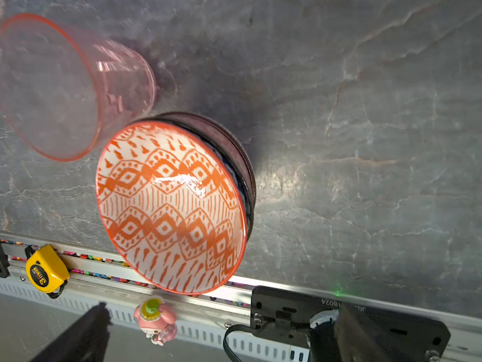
width of the orange-patterned bowl at pixel <171, 203> in scene (centimetres) = 12
